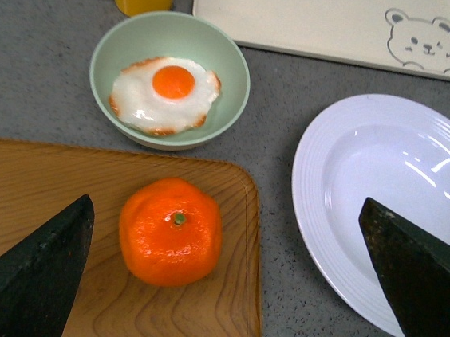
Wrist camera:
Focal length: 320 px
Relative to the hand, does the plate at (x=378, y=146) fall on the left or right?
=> right
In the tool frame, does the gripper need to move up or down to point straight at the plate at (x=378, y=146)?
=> down
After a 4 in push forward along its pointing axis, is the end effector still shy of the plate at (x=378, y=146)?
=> yep
